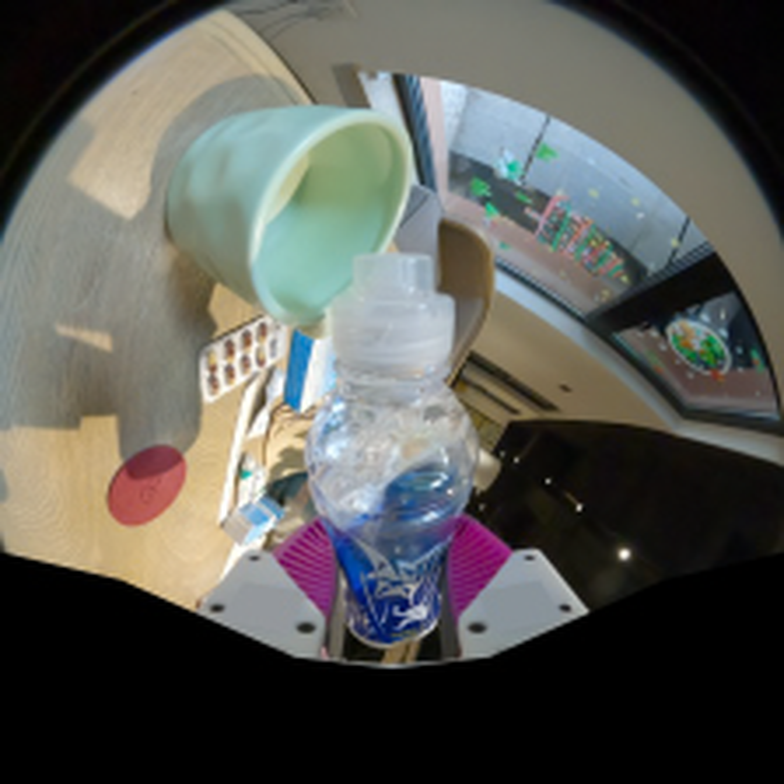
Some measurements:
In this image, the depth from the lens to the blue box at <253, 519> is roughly 37 centimetres.
